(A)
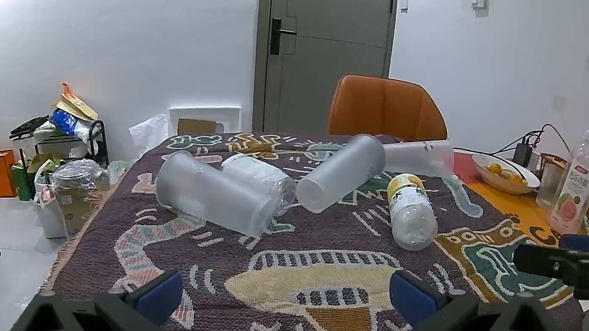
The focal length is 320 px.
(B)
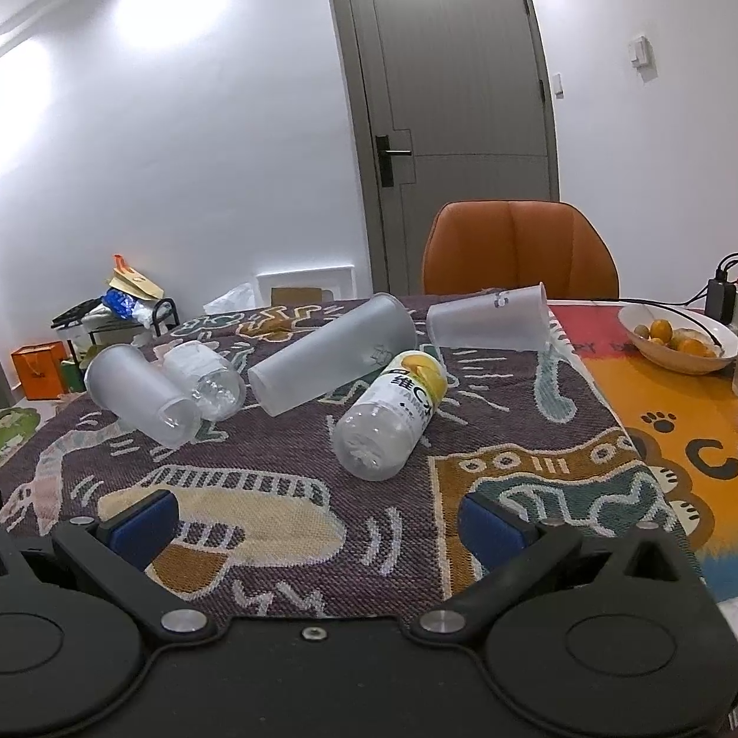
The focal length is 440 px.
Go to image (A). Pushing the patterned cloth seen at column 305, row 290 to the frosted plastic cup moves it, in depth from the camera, farther
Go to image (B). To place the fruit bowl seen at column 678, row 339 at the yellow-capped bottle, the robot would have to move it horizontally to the left in the image.
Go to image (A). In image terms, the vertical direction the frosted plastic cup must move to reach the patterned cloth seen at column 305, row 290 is down.
